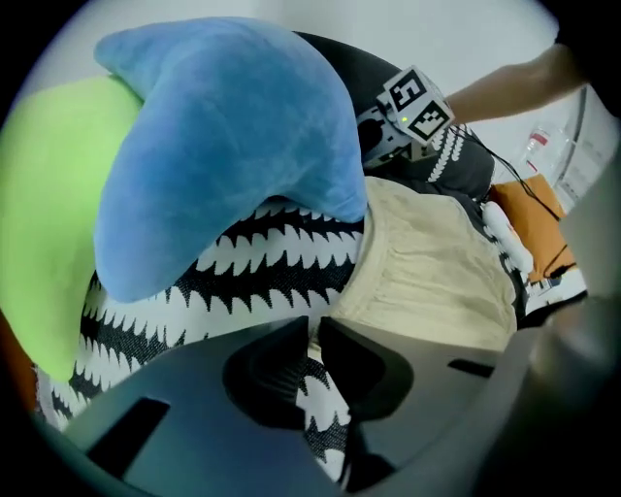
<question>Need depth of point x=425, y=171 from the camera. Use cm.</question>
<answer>36.8 cm</answer>
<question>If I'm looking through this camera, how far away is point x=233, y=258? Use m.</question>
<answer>0.114 m</answer>
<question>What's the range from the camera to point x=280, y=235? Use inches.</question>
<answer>5.3 in</answer>
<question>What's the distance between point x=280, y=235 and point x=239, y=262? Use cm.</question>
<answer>4.4 cm</answer>
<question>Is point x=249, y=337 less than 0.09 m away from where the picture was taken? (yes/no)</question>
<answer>Yes</answer>
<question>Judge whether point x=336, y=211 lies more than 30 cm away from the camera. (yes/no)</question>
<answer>No</answer>
